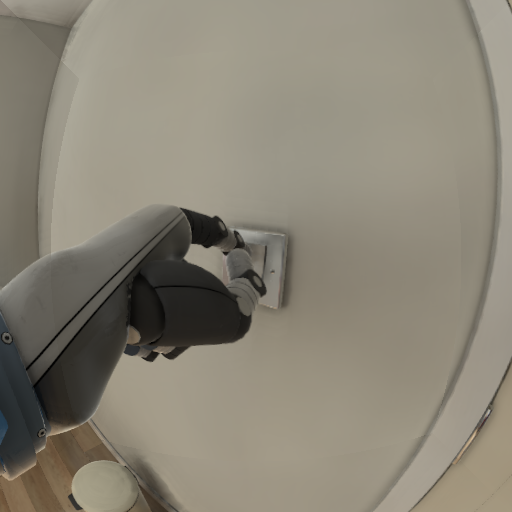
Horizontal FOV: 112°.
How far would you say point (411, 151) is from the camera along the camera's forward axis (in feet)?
0.65

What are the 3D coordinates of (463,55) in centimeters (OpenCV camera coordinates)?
(20.2, -19.5, 14.2)

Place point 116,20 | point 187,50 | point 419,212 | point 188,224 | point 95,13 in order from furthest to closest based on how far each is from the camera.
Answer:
point 95,13
point 116,20
point 187,50
point 419,212
point 188,224

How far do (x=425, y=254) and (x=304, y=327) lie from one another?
15.0 centimetres

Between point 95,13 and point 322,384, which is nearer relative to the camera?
point 322,384

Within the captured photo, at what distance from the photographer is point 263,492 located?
36.1 cm

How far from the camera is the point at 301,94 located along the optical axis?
24.8 cm

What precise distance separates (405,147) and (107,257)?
0.804 ft

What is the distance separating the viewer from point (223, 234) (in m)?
0.23

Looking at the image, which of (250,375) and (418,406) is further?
(250,375)

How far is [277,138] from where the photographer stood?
273 mm

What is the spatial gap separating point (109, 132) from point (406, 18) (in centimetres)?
61.2

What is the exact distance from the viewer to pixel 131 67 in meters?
0.44

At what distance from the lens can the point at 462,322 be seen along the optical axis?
185 mm

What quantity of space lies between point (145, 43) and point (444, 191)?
2.059 feet

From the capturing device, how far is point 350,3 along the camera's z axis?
7.49 inches

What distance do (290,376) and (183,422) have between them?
32.5 cm

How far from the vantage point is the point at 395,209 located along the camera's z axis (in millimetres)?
214

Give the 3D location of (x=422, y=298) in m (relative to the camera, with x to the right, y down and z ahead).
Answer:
(0.155, 0.040, 0.207)

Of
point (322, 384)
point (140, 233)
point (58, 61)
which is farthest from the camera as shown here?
point (58, 61)

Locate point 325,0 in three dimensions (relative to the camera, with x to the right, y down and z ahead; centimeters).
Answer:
(8.6, -31.6, 20.5)

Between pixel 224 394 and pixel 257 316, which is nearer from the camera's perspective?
pixel 257 316

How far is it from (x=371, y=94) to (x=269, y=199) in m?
0.16
